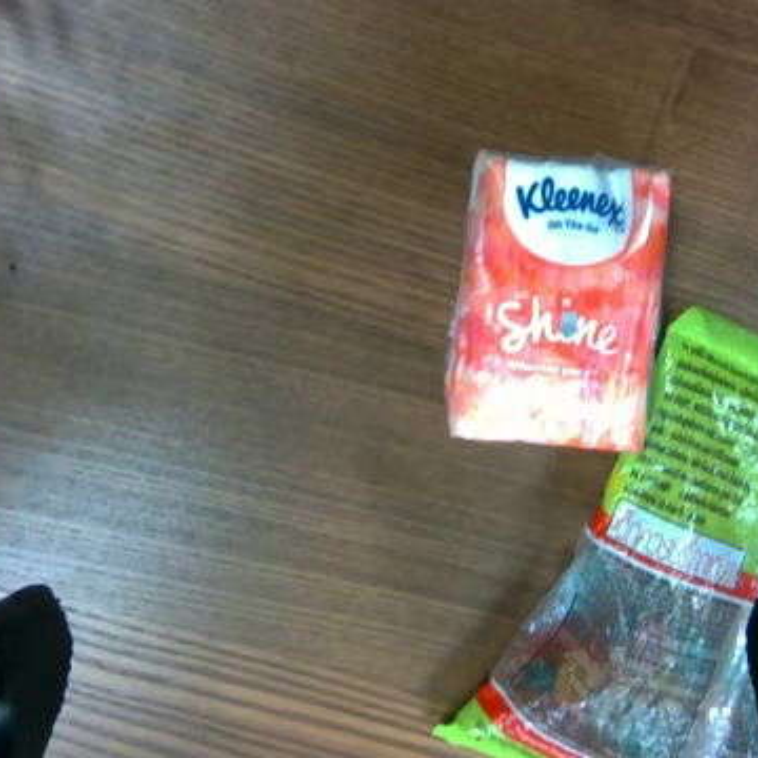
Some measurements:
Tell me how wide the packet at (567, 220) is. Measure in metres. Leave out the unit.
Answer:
0.051
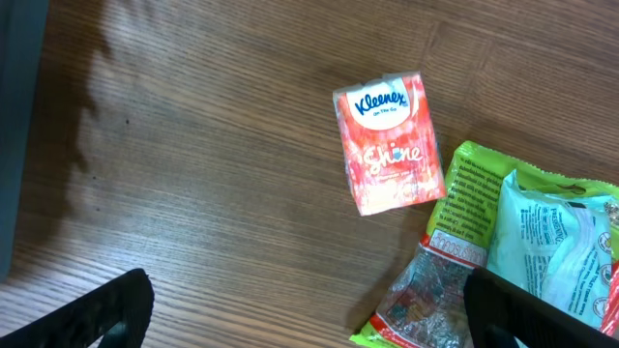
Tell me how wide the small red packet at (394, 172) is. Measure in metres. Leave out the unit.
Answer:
0.051
